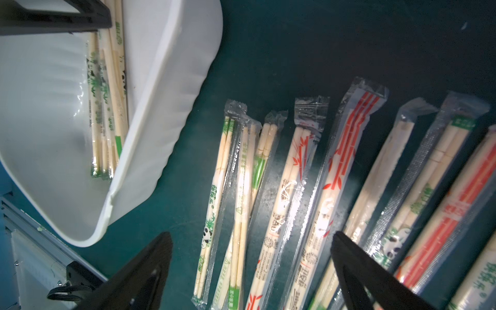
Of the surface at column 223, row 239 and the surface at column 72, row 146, the surface at column 72, row 146 is higher.
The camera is 13.9cm above the table.
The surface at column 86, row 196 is 3.1cm above the table.
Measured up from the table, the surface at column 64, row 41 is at 2.0cm.
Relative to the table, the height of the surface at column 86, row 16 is 2.8cm.
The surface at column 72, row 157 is 2.8cm above the table.
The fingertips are 6.0cm off the table.
